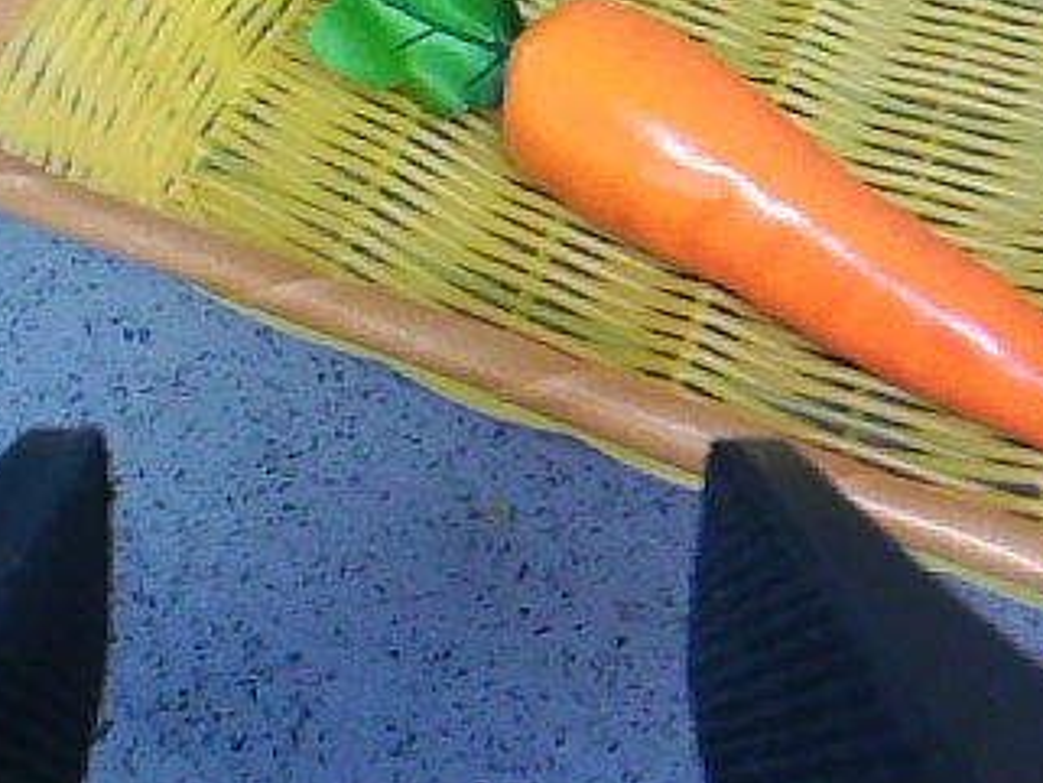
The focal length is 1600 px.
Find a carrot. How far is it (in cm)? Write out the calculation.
Location: (635, 125)
Edges: (666, 259), (763, 98)
Size in pixels = sqrt((763 - 666)^2 + (259 - 98)^2) = 188 px
Real size ≈ 3.7 cm
Depth = focal length * real size / size in pixels = 1600 * 3.7 / 188 = 31.5 cm
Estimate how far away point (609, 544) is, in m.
0.303
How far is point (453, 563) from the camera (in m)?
0.301
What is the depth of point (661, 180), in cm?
30.6
